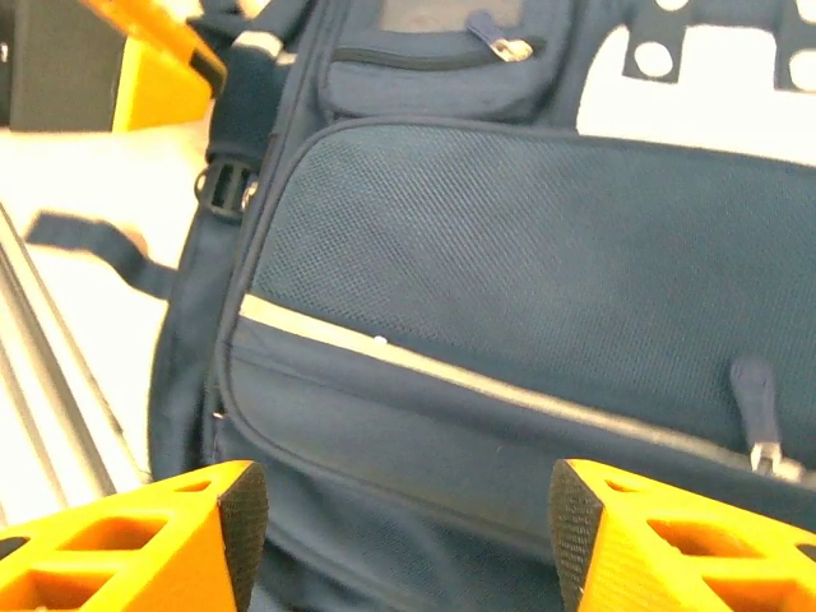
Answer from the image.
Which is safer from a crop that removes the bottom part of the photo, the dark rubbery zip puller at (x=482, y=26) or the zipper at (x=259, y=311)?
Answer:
the dark rubbery zip puller
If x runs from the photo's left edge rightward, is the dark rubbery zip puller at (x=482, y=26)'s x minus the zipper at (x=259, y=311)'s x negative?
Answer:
no
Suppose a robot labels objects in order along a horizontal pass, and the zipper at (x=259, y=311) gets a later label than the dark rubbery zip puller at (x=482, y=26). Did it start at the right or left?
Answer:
right
